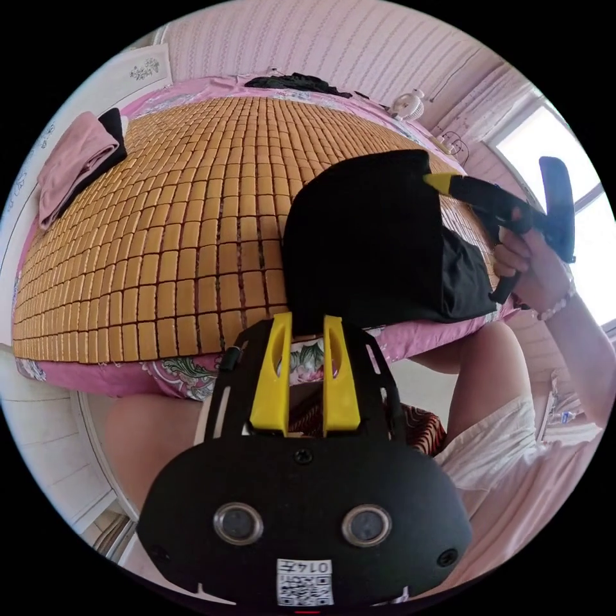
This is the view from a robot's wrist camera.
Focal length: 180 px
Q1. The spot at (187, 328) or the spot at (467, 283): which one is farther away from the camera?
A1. spot at (467, 283)

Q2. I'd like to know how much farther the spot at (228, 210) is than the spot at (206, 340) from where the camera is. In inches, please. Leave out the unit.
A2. 2

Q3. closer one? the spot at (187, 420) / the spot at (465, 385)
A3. spot at (187, 420)

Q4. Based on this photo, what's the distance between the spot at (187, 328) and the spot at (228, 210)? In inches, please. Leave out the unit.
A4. 8

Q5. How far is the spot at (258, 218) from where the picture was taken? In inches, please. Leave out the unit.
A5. 11

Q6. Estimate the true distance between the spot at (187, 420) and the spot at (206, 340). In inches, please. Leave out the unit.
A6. 5

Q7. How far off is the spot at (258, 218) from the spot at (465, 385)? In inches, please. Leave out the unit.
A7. 26

